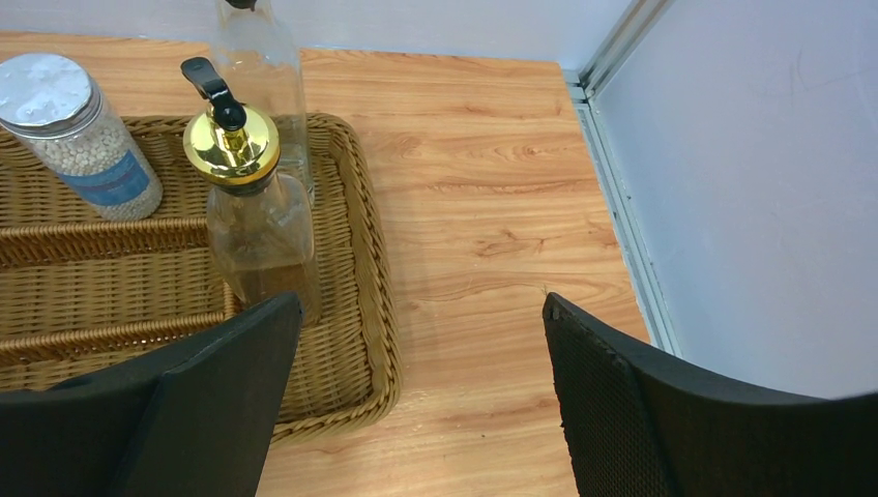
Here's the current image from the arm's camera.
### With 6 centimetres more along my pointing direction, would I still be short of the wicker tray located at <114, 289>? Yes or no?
Yes.

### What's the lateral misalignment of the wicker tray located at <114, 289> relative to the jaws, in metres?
0.273 metres left, more or less.

